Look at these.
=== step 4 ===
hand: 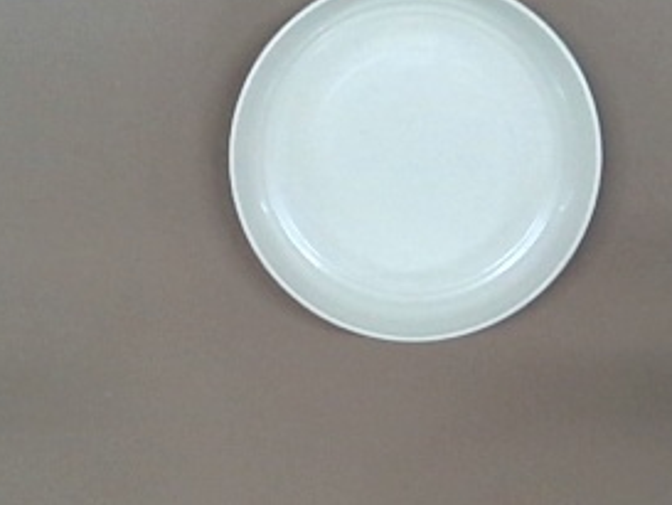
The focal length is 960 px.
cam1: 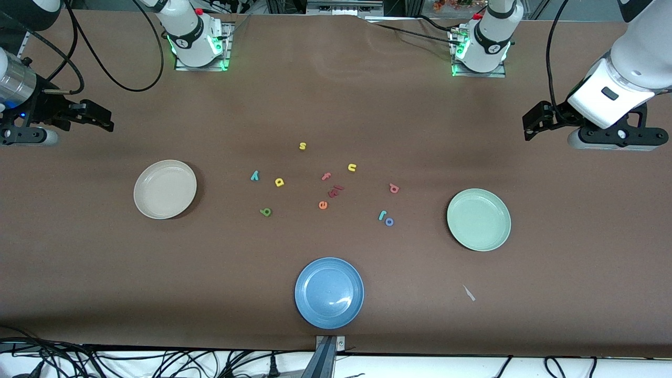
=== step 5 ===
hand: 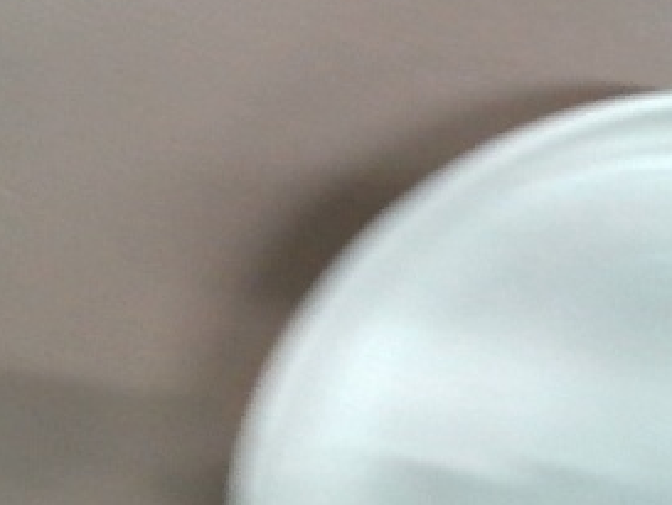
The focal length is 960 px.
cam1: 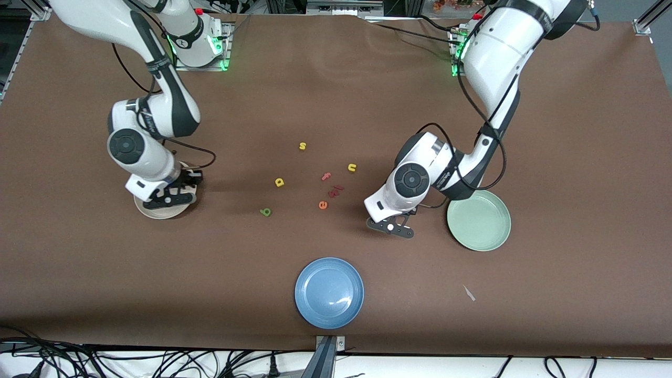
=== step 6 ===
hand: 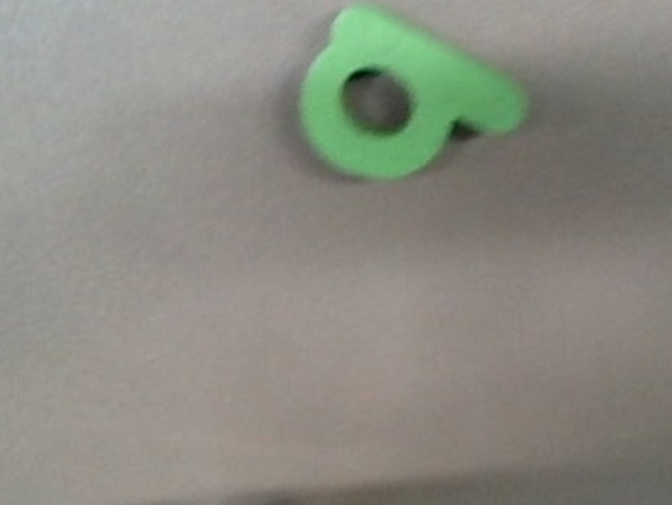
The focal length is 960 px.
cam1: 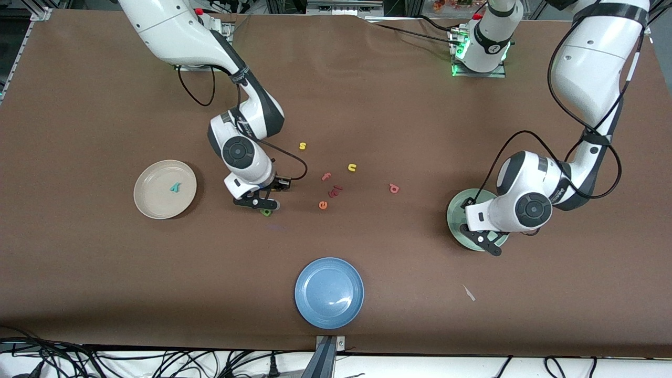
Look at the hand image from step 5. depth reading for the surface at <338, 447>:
8.6 inches
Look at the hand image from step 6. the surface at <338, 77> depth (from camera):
5.8 inches
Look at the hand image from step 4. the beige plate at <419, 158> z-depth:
20.7 inches
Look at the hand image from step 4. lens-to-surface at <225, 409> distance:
22.6 inches
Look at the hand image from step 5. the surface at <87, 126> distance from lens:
8.2 inches
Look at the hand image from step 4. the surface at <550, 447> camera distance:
22.4 inches
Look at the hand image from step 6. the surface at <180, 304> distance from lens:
6.5 inches
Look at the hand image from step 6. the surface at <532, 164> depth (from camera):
6.2 inches
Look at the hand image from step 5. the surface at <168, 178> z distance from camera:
8.4 inches
